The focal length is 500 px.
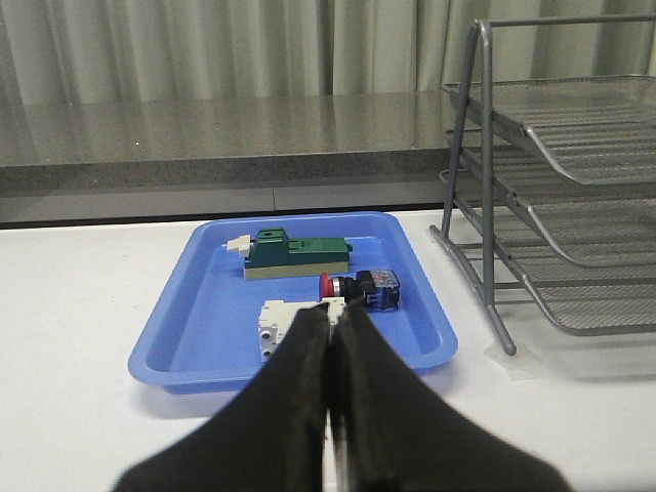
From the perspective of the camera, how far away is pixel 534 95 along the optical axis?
0.651 m

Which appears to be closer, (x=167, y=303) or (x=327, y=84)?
(x=167, y=303)

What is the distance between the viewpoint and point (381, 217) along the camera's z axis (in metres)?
0.654

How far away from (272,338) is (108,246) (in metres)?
0.362

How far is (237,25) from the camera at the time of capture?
3.990 feet

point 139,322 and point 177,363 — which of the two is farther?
point 139,322

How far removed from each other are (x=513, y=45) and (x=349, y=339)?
4.347ft

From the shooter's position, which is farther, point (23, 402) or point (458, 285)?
point (458, 285)

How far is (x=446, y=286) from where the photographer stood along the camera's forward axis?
54.3cm

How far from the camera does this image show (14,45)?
116.3 centimetres

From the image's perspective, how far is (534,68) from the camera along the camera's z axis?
1.276m

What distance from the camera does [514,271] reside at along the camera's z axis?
425 mm

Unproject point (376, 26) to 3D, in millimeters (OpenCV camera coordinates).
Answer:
(115, -472, 1209)

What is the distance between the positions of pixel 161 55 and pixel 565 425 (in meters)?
1.186

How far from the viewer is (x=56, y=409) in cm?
39.1

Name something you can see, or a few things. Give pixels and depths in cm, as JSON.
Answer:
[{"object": "blue tray", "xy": [174, 328], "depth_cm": 46.1}]

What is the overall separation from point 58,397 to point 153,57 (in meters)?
1.004

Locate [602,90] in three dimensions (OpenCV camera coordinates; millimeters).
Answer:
(356, -173, 661)
